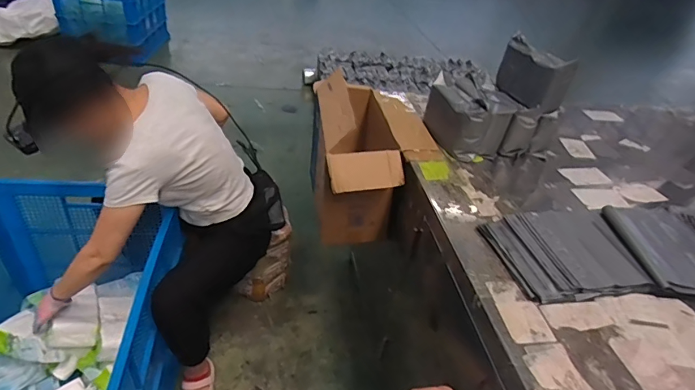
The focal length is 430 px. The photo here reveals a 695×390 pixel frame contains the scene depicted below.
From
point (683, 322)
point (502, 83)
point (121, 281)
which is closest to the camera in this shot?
point (683, 322)

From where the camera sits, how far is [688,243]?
2.863ft

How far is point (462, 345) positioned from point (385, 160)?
0.529m

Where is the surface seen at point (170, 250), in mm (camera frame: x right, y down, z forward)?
(-524, 163, 1276)

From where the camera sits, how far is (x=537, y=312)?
74.3 centimetres

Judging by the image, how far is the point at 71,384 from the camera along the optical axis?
51.89 inches

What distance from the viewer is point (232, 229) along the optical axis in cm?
131.7

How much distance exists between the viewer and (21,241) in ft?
4.748

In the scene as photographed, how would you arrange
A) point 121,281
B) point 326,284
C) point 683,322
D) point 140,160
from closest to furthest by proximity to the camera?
1. point 683,322
2. point 140,160
3. point 121,281
4. point 326,284

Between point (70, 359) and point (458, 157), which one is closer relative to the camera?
point (458, 157)

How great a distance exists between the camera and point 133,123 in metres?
1.029

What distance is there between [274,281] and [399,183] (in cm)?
79.7

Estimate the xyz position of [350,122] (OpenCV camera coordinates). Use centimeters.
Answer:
(0.8, -18.7, 110.5)

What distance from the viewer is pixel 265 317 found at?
5.351 feet

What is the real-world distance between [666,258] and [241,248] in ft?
3.501

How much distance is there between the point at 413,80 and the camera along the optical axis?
2597 mm

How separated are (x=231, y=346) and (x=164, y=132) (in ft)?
2.686

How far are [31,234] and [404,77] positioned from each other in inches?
79.25

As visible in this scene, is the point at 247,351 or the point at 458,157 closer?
the point at 458,157

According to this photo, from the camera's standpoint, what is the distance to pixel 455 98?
3.651 ft

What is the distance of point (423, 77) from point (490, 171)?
1.572 meters

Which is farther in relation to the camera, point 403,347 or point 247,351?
point 247,351

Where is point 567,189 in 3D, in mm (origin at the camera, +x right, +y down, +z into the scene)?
(539, -13, 1053)
